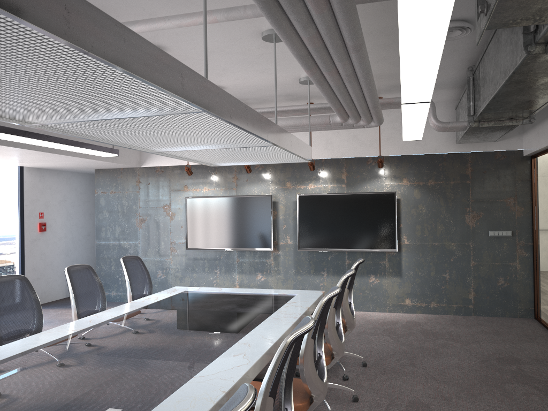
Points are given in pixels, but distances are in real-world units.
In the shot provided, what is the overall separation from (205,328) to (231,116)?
171 cm

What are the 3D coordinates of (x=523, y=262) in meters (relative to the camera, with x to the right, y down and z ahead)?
(3.76, 0.86, 7.15)

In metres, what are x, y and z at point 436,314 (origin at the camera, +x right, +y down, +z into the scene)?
(2.56, 1.72, 7.48)

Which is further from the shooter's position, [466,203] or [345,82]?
[466,203]

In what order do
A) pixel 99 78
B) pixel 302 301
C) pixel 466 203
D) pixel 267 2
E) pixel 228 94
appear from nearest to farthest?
pixel 99 78, pixel 267 2, pixel 228 94, pixel 302 301, pixel 466 203

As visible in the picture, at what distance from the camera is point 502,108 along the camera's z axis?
478 cm

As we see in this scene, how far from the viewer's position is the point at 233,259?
839 cm

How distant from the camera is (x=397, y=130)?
25.1ft

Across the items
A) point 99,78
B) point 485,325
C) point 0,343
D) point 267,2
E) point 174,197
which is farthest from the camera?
point 174,197

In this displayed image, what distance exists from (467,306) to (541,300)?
3.37 ft

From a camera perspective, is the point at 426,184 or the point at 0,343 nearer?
the point at 0,343

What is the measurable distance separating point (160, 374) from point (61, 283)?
7.60 m

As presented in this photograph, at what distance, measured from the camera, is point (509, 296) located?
720cm

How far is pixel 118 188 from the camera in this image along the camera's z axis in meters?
9.02

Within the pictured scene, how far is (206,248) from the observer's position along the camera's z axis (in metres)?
8.39

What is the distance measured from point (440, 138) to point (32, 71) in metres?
6.54

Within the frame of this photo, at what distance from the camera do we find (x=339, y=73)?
406 centimetres

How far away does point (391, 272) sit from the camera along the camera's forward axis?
25.1 feet

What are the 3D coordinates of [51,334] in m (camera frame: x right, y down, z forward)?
(-1.73, 1.00, 3.69)

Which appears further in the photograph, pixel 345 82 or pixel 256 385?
pixel 345 82

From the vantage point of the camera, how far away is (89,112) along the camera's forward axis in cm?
293

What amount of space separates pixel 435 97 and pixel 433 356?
3.84m

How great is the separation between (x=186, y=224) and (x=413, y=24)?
274 inches
